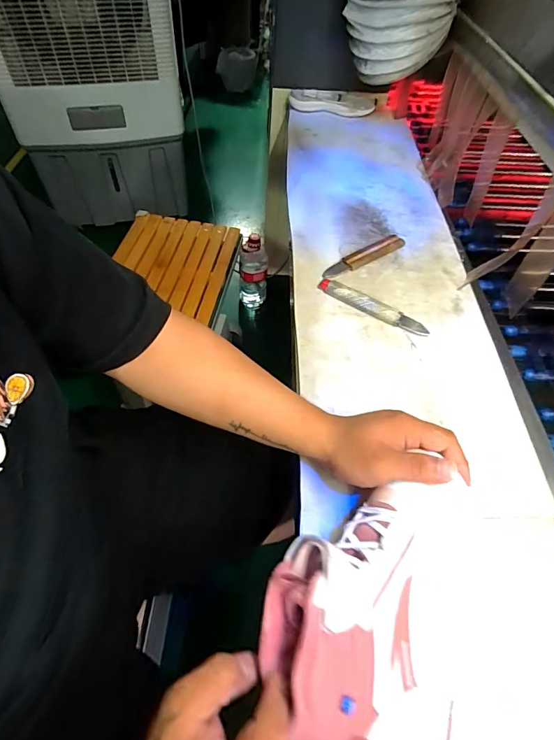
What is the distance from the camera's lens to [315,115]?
0.93 meters

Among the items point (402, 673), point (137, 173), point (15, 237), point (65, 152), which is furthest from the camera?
point (137, 173)

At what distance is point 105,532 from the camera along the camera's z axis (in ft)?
1.52

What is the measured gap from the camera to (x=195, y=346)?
1.363 feet

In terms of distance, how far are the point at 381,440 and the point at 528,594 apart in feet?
0.64

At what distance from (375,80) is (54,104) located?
1.04 metres

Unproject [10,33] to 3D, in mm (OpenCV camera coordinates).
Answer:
(-773, -972, 1015)

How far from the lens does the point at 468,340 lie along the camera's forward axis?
58.3 centimetres

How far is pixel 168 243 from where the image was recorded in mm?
1010

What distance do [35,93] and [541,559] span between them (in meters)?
1.63

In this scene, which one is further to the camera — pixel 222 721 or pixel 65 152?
pixel 65 152

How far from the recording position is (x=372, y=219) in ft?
2.37

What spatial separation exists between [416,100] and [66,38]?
3.506 feet

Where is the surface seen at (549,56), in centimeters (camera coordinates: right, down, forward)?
(41.7, -47.9, 57.2)

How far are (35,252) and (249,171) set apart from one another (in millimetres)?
2102

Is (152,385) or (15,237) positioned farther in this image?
(152,385)

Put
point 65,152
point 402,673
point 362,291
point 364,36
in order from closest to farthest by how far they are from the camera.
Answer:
point 402,673 → point 362,291 → point 364,36 → point 65,152

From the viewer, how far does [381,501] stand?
38.8cm

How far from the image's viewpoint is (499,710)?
385mm

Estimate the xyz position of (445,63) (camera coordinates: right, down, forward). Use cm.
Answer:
(35.8, -65.0, 78.7)

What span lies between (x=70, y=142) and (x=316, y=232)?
3.766 ft

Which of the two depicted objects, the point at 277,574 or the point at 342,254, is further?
the point at 342,254

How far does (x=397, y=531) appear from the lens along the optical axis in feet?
1.19
